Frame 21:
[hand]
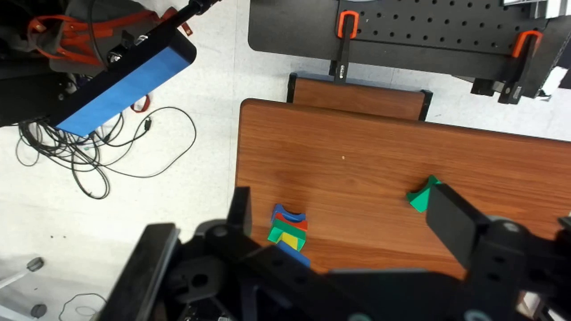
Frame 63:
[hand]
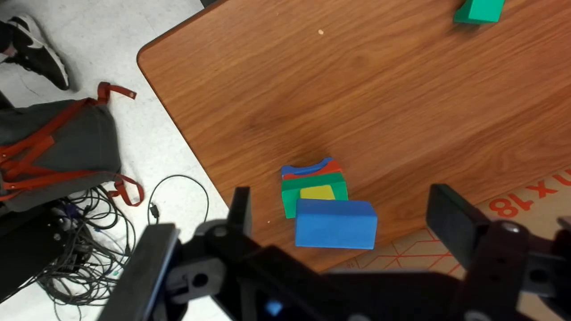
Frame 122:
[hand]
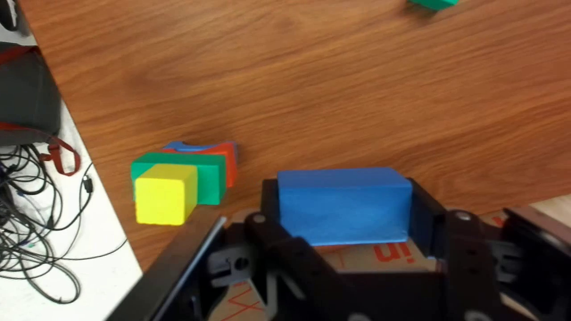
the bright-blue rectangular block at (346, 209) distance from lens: 148 millimeters
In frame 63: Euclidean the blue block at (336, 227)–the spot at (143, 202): 1181 millimeters
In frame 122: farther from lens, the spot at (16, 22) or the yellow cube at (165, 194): the spot at (16, 22)
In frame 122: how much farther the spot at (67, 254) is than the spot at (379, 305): 1164 millimeters
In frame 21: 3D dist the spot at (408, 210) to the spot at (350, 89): 578 millimeters
